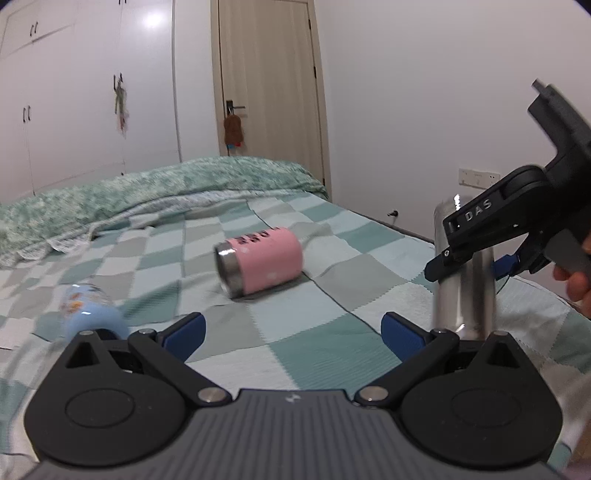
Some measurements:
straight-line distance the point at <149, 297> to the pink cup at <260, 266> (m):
0.18
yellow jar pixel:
Not in view
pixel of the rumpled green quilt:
<147, 188>
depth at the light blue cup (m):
0.22
